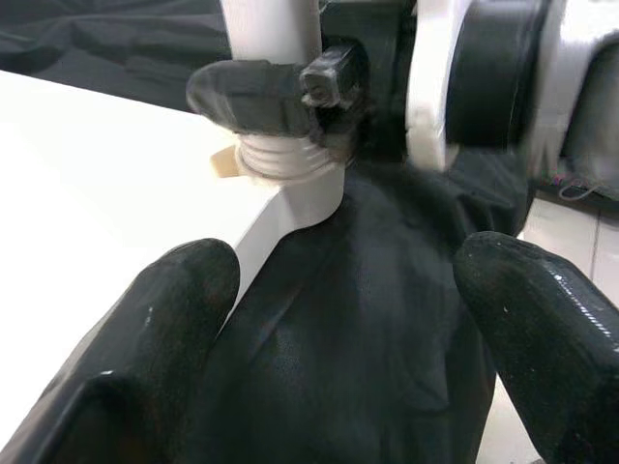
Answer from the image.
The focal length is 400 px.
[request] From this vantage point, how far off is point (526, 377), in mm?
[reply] 72 mm
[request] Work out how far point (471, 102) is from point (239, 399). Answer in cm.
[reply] 12.8 cm
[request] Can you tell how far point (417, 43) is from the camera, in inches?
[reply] 4.2 in
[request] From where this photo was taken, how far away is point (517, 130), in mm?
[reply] 114 mm
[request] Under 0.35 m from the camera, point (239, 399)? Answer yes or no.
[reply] Yes
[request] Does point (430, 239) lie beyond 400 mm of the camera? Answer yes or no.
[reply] No
